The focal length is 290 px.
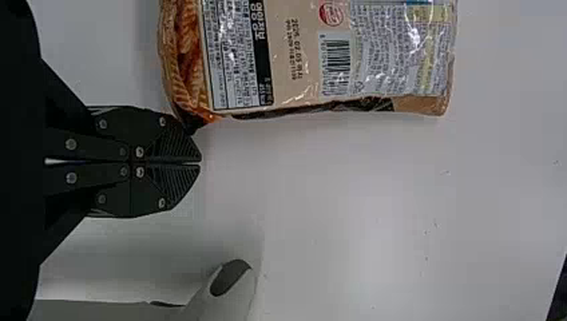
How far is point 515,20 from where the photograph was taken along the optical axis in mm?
261
